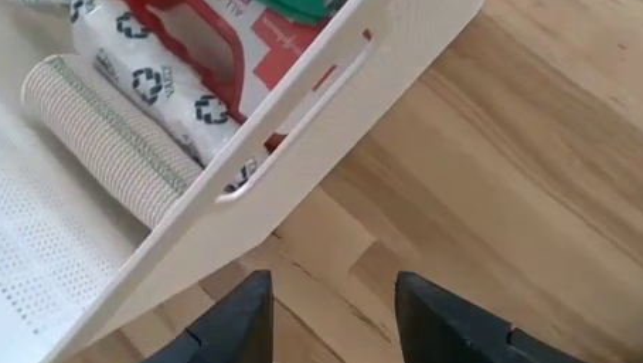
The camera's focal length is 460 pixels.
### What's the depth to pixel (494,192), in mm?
Approx. 317 mm.

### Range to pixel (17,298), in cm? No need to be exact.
Approx. 19 cm.

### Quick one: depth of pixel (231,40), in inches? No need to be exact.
Approx. 11 in.

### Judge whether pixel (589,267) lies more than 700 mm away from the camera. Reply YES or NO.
NO.

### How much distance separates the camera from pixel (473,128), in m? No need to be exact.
Approx. 0.32 m.

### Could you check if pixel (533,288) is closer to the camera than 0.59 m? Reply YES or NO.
YES.

